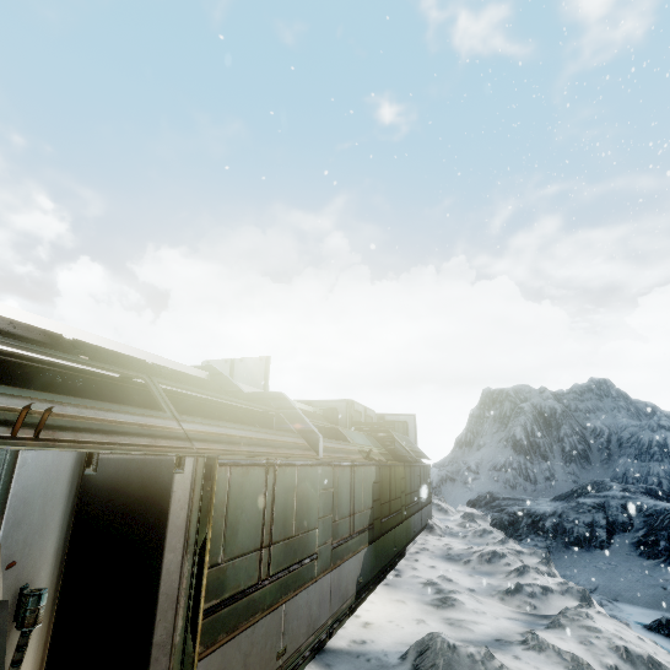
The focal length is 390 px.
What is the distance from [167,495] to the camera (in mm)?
3553

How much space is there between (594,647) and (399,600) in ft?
11.6

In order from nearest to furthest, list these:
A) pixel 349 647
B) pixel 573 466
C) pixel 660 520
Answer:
1. pixel 349 647
2. pixel 660 520
3. pixel 573 466

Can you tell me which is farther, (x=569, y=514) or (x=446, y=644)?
(x=569, y=514)

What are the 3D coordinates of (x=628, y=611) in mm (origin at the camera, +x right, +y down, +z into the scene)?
(8462, 8065, 11675)

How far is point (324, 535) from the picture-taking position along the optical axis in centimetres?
660

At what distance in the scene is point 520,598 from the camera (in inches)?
389

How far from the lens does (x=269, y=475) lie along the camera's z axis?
16.5 ft

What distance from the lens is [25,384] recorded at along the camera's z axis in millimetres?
7139

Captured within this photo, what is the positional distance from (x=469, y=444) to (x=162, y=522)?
38.2 m

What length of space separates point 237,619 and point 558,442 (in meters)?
34.9

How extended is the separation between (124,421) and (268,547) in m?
2.53

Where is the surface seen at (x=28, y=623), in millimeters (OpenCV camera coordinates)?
(-1413, 1336, 1688)

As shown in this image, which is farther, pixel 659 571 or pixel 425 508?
pixel 425 508

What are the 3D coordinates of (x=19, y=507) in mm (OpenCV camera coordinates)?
(-1438, 788, 1677)

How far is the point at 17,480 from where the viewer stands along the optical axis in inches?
64.3

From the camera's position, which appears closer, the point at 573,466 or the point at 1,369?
the point at 1,369

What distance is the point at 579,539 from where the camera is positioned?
54.4 feet

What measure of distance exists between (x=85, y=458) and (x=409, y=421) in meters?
17.4

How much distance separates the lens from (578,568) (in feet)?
47.8

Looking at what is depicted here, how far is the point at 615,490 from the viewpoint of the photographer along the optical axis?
21.4 metres

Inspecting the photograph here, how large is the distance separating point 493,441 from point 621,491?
14.7 meters

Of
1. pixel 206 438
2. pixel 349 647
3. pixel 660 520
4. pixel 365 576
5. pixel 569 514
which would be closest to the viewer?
pixel 206 438
